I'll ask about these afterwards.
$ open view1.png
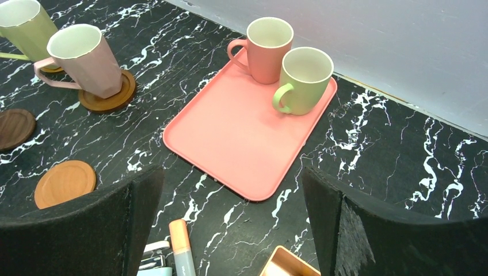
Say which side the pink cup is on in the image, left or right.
left

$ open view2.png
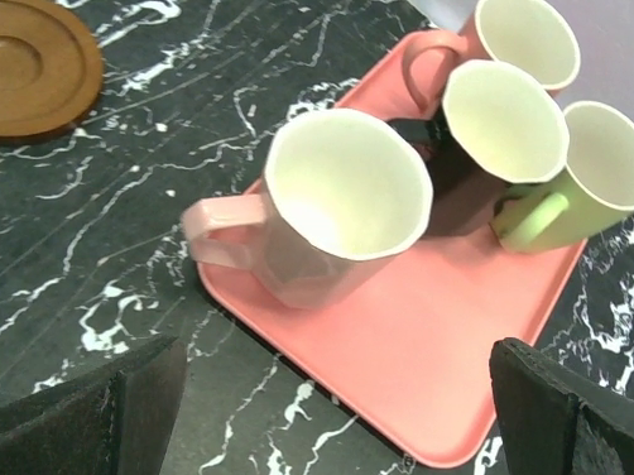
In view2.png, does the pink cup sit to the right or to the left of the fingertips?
right

